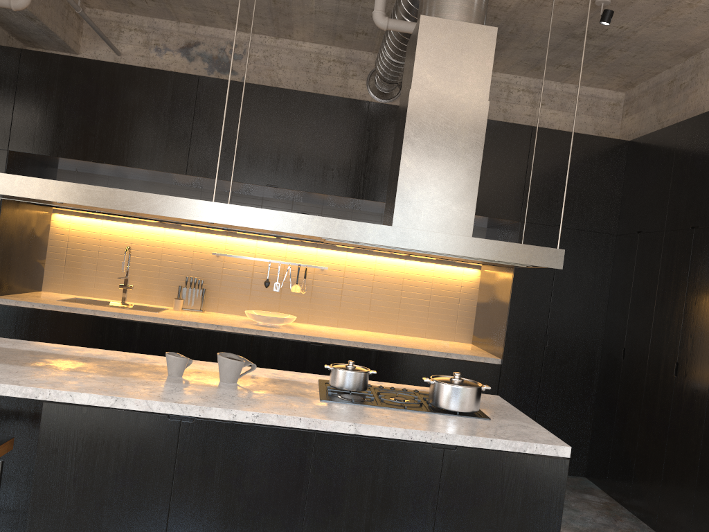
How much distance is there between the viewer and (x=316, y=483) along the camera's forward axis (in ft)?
8.27

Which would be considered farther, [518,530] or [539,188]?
[539,188]

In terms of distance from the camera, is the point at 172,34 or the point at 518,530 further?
the point at 172,34

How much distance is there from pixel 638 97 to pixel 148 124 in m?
4.75

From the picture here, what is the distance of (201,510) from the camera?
2.49 metres

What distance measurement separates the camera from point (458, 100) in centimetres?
284

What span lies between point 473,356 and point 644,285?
4.95 feet

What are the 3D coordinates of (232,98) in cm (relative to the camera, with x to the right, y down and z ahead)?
(-103, -142, 520)

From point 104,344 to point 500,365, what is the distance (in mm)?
3398

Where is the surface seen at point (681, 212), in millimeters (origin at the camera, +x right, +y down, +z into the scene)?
(2421, -397, 4544)

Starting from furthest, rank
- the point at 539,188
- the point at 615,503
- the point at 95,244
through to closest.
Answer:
the point at 95,244 > the point at 539,188 > the point at 615,503

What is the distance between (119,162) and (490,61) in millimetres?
3450

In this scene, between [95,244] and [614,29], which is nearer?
[614,29]

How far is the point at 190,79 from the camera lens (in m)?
5.17

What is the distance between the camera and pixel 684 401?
13.9ft

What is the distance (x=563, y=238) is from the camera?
17.8 ft

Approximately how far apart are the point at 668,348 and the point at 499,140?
2.17 meters

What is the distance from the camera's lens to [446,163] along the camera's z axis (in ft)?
9.32

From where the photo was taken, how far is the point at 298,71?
6.26 metres

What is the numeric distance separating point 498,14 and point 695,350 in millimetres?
2999

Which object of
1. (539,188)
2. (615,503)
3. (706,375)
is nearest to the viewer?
(706,375)

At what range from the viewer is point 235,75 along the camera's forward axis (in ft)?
20.4

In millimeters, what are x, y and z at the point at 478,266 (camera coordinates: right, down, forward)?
(1295, 4, 6397)
